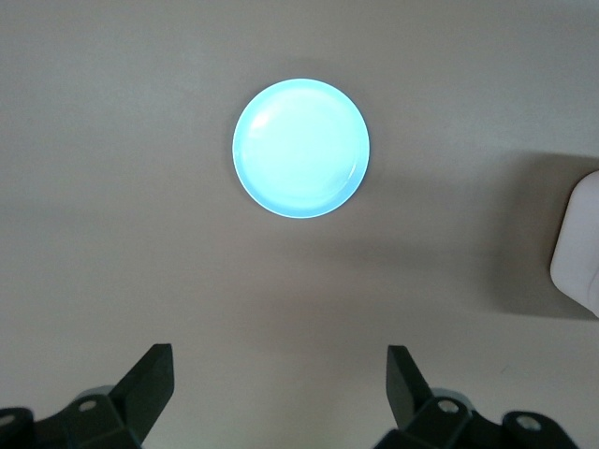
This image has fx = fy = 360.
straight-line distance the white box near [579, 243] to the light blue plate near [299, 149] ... 40.9 centimetres
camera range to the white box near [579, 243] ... 49.8 centimetres
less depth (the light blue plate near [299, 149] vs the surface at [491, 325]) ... The light blue plate near [299, 149]
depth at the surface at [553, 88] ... 50.2 centimetres
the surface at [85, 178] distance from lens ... 50.5 centimetres
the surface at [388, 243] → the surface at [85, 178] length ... 44.6 centimetres
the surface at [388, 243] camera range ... 54.8 centimetres
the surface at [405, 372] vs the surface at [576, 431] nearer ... The surface at [405, 372]
